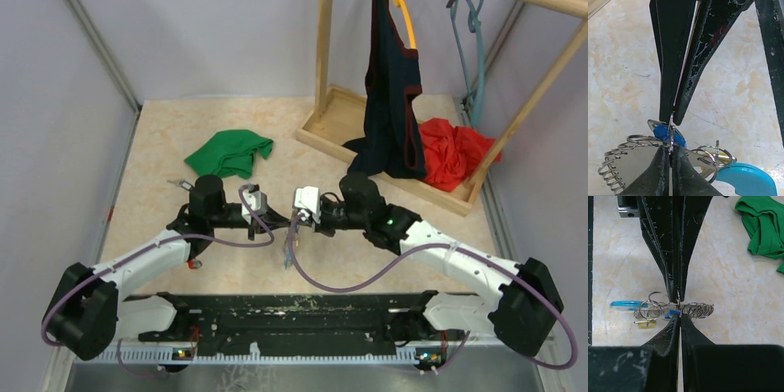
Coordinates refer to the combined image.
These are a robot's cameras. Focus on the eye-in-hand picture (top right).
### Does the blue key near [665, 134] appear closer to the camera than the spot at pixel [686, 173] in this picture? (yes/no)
No.

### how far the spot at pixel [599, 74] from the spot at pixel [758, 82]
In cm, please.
~23.9 cm.

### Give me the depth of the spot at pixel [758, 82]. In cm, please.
~38.2 cm.

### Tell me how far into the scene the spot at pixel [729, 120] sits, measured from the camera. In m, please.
~0.348 m.

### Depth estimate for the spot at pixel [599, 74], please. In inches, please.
~15.9 in.

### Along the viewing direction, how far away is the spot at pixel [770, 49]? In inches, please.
~17.1 in.

